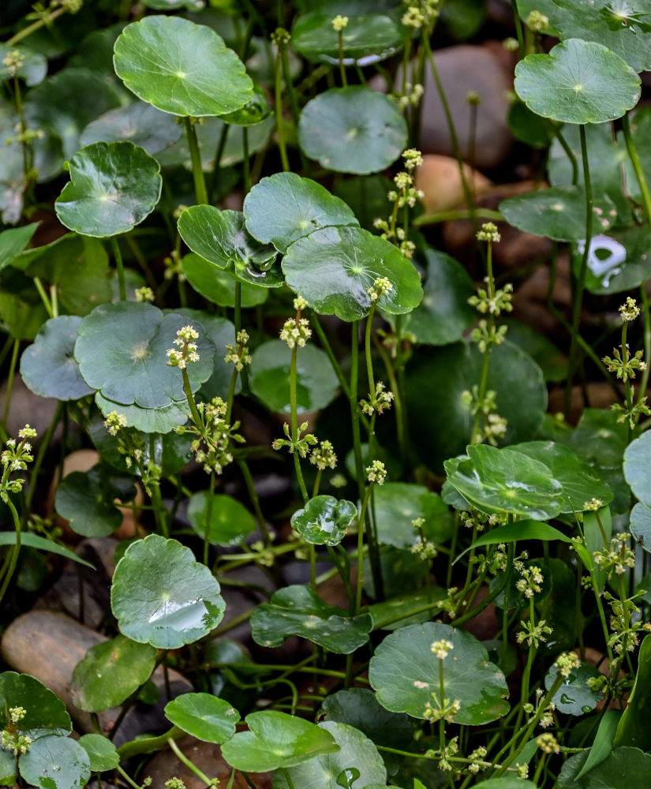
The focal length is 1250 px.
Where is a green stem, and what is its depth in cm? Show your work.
Location: (580, 278)
Opposite edges: (566, 417), (582, 124)
Span in pixels = sqrt((582 - 566)^2 + (417 - 124)^2) = 293 px
Real span ≈ 11.0 cm
Distance = focal length * real span / span in pixels = 1250 * 11.0 / 293 = 46.9 cm
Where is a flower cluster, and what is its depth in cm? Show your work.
Location: (212, 436)
Opposite edges: (211, 400), (215, 473)
Span in pixels = sqrt((215 - 211)^2 + (473 - 400)^2) = 73 px
Real span ≈ 2.4 cm
Distance = focal length * real span / span in pixels = 1250 * 2.4 / 73 = 41.1 cm
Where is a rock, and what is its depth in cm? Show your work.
Location: (456, 88)
Opposite edges: (461, 44), (475, 166)
Span in pixels = sqrt((475 - 461)^2 + (166 - 44)^2) = 123 px
Real span ≈ 5.9 cm
Distance = focal length * real span / span in pixels = 1250 * 5.9 / 123 = 60.0 cm
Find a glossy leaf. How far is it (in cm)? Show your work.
Location: (420, 674)
Opposite edges: (373, 656), (507, 693)
Span in pixels = sqrt((507 - 373)^2 + (693 - 656)^2) = 139 px
Real span ≈ 4.3 cm
Distance = focal length * real span / span in pixels = 1250 * 4.3 / 139 = 38.7 cm
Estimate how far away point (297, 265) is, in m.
0.39
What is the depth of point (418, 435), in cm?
49.3
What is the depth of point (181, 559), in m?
0.40
